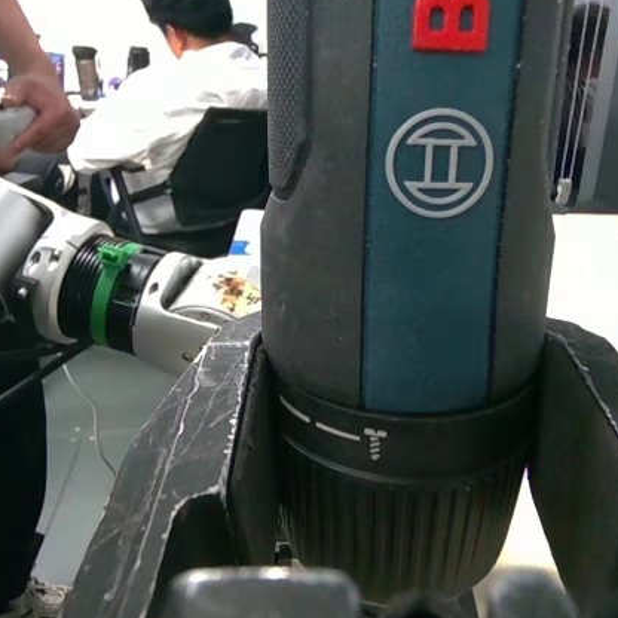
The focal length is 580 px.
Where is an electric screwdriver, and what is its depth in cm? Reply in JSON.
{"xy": [415, 21], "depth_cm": 5.9}
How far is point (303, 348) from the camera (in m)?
0.071
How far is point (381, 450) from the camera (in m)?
0.071
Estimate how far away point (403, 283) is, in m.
0.066
